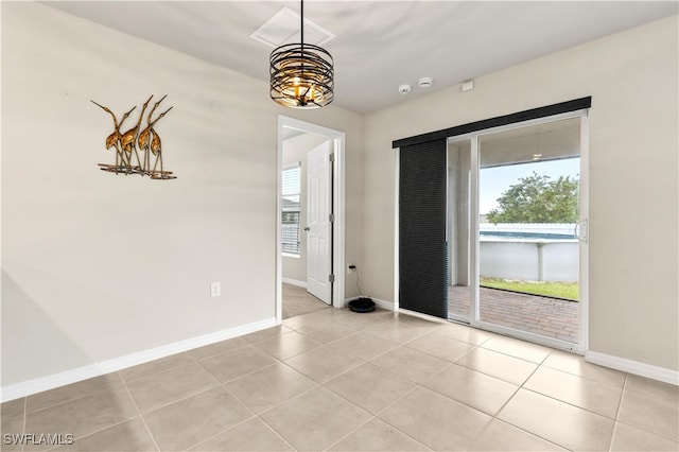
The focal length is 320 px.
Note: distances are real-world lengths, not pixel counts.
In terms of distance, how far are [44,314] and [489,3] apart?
348cm

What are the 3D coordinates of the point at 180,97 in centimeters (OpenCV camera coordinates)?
(-131, -106, 267)

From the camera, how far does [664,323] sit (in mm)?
2201

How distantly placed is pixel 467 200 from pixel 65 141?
338 cm

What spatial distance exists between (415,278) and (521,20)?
2529 millimetres

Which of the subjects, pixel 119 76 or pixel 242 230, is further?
pixel 242 230

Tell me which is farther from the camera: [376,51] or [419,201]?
[419,201]

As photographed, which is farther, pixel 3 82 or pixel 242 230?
pixel 242 230

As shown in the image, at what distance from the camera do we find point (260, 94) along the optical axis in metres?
3.16

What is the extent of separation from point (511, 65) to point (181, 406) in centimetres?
361

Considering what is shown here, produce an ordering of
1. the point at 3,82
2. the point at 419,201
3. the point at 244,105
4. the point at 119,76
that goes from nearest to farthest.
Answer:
the point at 3,82, the point at 119,76, the point at 244,105, the point at 419,201

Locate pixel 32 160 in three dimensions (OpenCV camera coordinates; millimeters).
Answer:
(-1945, -413, 2053)

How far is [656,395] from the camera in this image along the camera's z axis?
6.59 feet

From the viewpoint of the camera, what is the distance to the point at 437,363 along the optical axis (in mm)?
2449

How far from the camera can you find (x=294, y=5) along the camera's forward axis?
205cm

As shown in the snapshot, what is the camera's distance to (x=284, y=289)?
506 centimetres

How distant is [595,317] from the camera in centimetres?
248

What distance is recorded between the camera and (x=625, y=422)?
1.74 meters

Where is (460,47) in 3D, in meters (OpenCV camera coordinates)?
(0.96, -1.42, 2.57)

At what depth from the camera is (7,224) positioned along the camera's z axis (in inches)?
77.9

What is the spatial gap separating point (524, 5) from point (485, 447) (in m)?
2.57

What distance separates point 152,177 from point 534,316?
3.58m

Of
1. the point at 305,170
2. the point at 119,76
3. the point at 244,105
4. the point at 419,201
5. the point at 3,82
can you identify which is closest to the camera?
the point at 3,82
